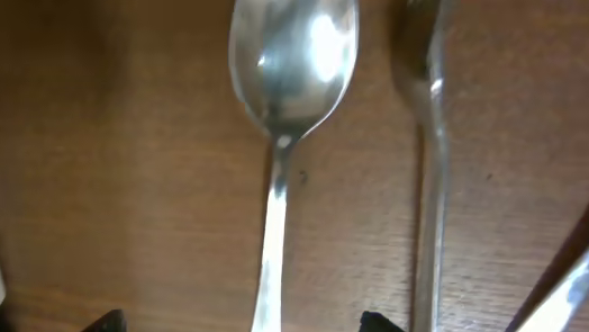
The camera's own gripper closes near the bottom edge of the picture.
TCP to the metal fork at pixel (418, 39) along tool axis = 6.3 cm
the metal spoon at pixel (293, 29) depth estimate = 11.3 cm
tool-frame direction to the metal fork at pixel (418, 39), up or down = up
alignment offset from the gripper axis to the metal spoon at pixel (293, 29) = right: 1.6 cm / up: 7.1 cm
